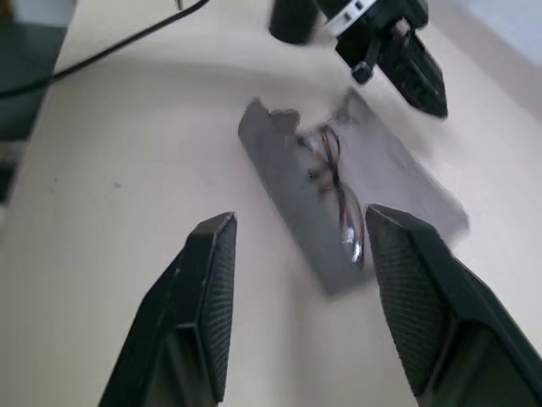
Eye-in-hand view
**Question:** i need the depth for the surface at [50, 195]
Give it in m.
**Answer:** about 0.201 meters

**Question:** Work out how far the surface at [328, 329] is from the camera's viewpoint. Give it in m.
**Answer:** about 0.185 meters

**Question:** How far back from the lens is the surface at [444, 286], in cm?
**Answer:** about 6.2 centimeters

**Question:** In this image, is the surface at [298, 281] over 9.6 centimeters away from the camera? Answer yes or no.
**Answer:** yes

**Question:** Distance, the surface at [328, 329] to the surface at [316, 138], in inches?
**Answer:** about 6.1 inches

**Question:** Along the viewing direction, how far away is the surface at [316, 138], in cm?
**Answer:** about 27.9 centimeters

